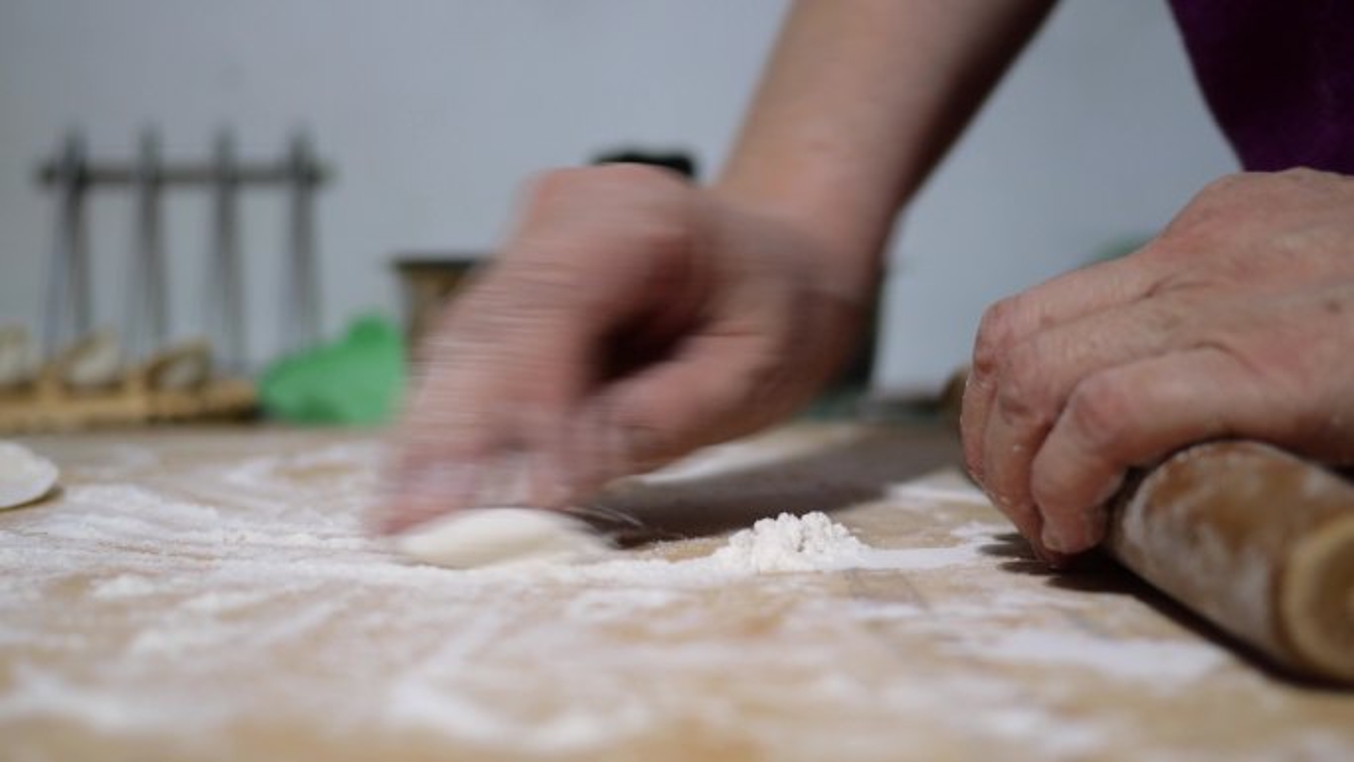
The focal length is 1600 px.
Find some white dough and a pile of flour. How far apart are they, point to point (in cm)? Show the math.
White dough: at (501, 539), depth ≈ 56.0 cm
Pile of flour: at (790, 545), depth ≈ 58.4 cm
Gap across the image ≈ 10.3 cm
Depth gap = 58.4 - 56.0 = 2.4 cm
Distance = √(gap across the image² + depth gap²) = √(10.3² + 2.4²) = 10.6 cm
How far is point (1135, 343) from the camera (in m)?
0.506
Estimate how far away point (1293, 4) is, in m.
0.743
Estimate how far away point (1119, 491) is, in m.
0.511
